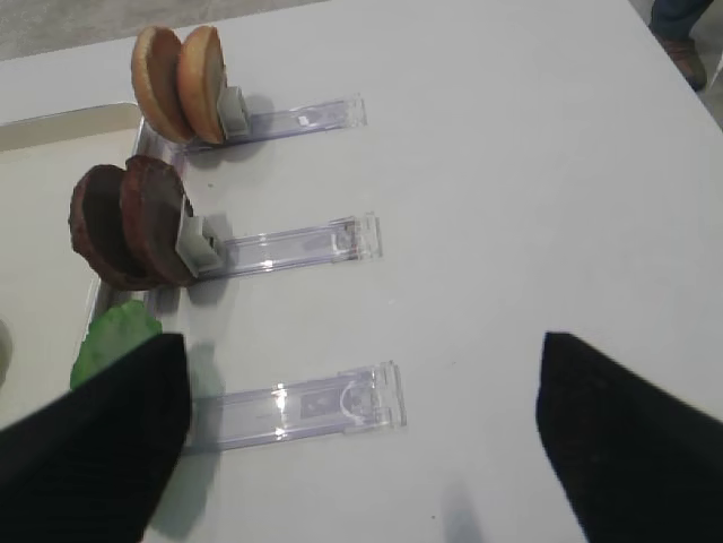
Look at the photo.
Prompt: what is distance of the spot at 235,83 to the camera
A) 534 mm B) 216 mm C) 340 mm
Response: A

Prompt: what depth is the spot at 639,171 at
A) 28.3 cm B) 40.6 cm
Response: B

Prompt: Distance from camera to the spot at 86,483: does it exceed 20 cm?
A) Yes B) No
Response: B

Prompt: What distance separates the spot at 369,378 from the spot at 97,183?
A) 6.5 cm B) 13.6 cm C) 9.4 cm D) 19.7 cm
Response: D

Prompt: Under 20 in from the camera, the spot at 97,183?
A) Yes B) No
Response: A

